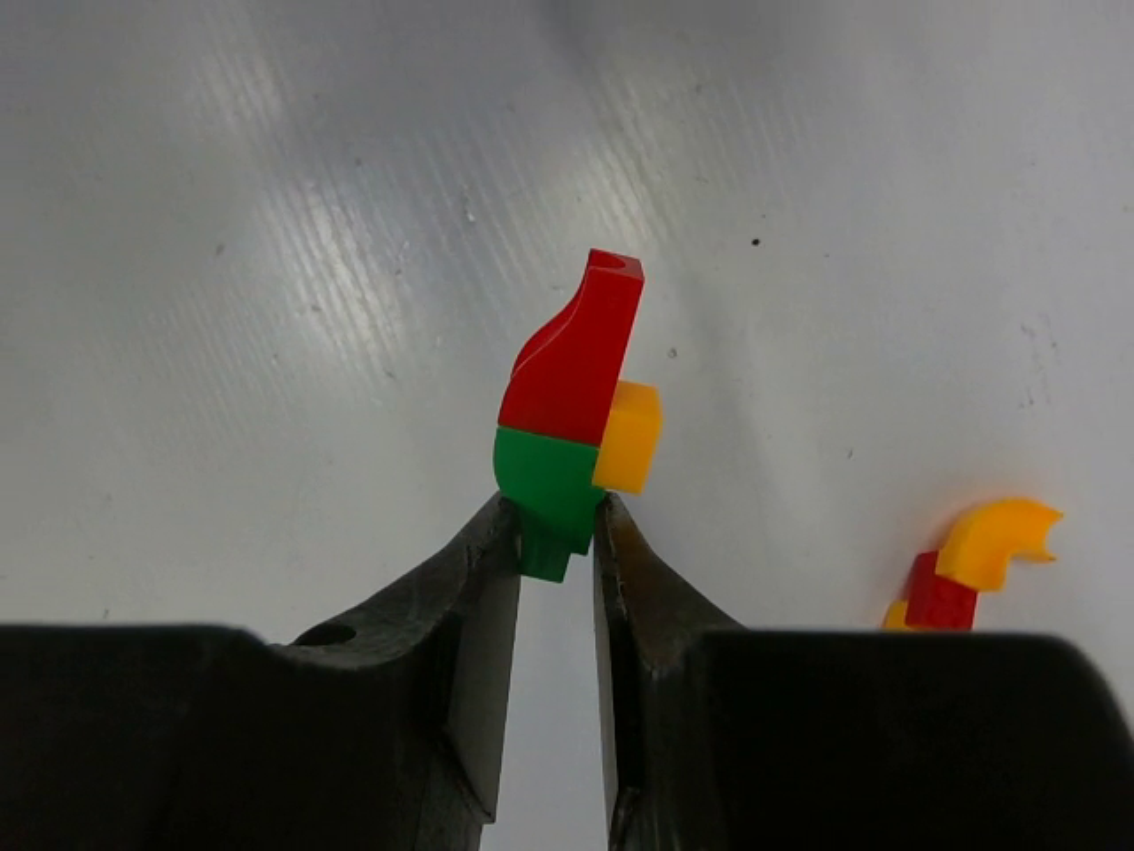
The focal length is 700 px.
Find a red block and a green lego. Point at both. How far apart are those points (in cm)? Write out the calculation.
Red block: at (564, 373), depth: about 12.3 cm
Green lego: at (544, 474), depth: about 12.7 cm
Difference in the image plane: about 1.8 cm
Depth difference = 12.7 - 12.3 = 0.4 cm
Distance = sqrt(difference in the image plane^2 + depth difference^2) = sqrt(1.8^2 + 0.4^2) = 1.8 cm
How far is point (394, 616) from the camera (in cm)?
8.3
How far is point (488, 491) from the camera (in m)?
0.220
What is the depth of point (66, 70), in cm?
20.3
